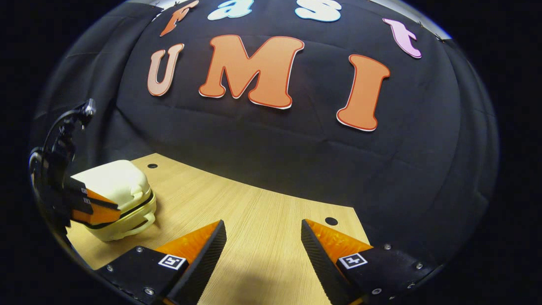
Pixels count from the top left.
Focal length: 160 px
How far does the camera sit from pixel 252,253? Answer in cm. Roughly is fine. 35 centimetres
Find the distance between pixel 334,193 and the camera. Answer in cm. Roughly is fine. 62 centimetres
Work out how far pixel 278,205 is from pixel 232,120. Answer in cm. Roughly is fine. 41 centimetres
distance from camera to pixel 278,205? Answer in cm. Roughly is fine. 60 centimetres
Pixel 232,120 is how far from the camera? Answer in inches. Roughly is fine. 23 inches
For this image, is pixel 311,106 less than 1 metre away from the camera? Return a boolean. true
